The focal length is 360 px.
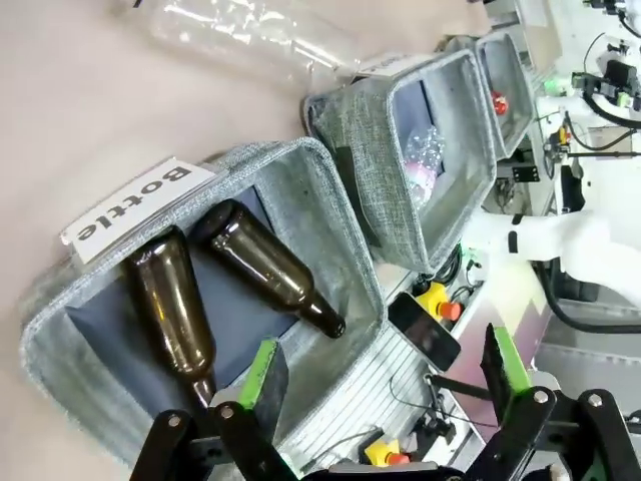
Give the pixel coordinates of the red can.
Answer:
(498, 100)

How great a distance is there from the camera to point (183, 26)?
28.0 cm

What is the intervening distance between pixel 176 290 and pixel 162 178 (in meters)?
0.085

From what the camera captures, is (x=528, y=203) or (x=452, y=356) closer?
(x=452, y=356)

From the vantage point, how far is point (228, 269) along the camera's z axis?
0.307 meters

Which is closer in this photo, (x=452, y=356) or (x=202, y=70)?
(x=202, y=70)

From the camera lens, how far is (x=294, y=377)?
0.372 metres

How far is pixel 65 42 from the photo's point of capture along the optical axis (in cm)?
21.0

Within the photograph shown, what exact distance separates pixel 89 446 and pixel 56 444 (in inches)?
1.31

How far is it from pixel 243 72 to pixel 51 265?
0.827ft

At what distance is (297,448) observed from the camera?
1.930 feet

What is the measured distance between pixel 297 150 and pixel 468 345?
2.505 ft

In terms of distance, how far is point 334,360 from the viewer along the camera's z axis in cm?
36.7

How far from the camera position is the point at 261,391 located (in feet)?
0.354

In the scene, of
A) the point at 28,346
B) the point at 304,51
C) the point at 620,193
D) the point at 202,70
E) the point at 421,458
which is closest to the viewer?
the point at 28,346

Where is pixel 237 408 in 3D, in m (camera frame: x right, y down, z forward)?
(-0.024, 0.047, 0.096)

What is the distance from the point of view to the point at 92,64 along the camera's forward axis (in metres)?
0.231

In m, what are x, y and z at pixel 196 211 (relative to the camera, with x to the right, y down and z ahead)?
(-0.108, -0.030, 0.303)
